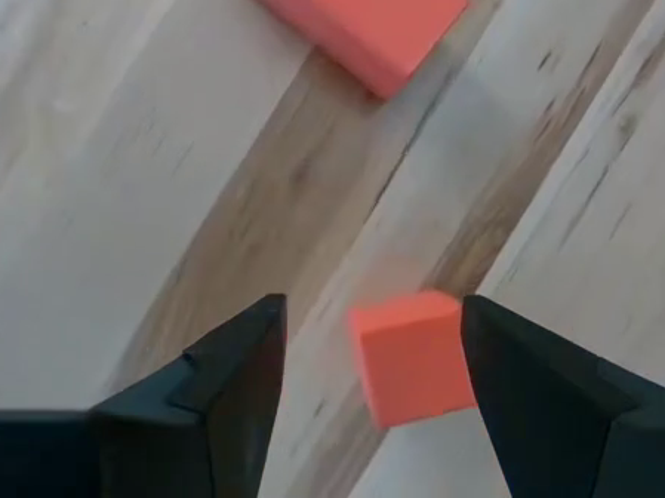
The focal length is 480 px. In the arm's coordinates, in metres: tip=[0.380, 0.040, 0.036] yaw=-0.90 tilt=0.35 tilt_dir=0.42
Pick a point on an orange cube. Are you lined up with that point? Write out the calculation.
Orange cube: at (406, 329)
Where the gripper would land: (357, 292)
Error right in the image: about 0.010 m
Error up in the image: about -0.007 m
Image right, in the arm's axes = (cos(yaw), sin(yaw)) = (cos(-0.90), sin(-0.90)) = (0.622, -0.783)
Image up, in the arm's axes = (-sin(yaw), cos(yaw)) = (0.783, 0.622)
Move = error right * image right + error up * image up = 0.010 * (0.622, -0.783) + (-0.007) * (0.783, 0.622) = (0.001, -0.012) m
New position = tip + move = (0.380, 0.040) + (0.001, -0.012) = (0.381, 0.028) m
Length of the move = sqrt(0.001^2 + (-0.012)^2) = 0.012 m
Lined up (within 0.02 m)? 0.012 < 0.02, so yes
